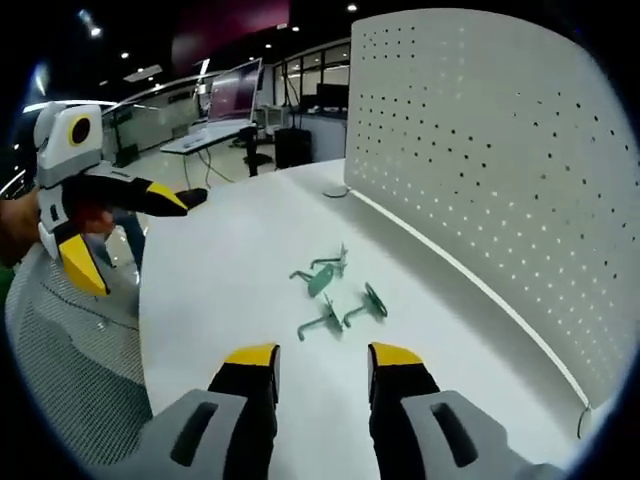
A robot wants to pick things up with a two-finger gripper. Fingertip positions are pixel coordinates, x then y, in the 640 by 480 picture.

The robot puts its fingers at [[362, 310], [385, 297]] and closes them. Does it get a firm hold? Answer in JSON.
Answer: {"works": true}

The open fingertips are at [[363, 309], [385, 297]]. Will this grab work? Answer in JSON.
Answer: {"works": true}

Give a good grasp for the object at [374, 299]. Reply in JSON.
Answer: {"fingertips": [[365, 308], [383, 298]]}

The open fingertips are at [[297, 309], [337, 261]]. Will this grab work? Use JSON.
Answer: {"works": false, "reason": "blocked"}

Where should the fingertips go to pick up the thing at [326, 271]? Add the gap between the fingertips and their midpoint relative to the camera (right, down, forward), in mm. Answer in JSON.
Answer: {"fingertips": [[301, 297], [337, 271]], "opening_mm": 56, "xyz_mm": [-3, 42, 238]}

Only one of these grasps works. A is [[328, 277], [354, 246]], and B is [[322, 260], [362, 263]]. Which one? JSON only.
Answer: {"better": "B", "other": "blocked"}

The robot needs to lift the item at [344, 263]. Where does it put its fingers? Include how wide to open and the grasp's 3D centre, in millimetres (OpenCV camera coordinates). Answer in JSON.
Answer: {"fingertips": [[329, 256], [357, 265]], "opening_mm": 38, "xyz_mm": [25, 17, 268]}

